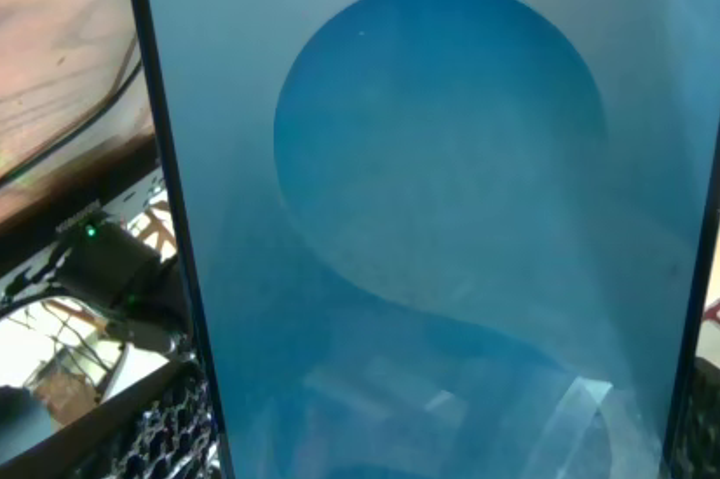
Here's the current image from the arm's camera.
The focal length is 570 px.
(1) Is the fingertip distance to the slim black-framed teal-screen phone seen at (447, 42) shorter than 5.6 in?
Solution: Yep.
